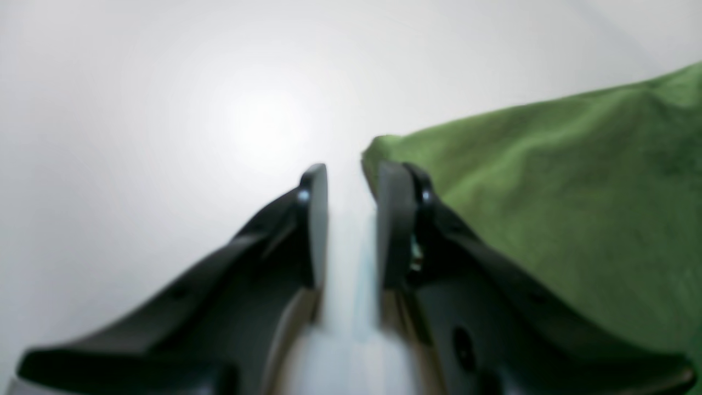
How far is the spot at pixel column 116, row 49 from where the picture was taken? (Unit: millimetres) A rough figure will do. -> about 138 millimeters
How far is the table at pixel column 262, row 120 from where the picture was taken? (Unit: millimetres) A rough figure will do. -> about 140 millimeters
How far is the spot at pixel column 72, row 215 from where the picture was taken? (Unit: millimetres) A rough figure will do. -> about 117 millimeters
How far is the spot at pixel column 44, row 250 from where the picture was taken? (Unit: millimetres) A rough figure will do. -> about 112 millimeters
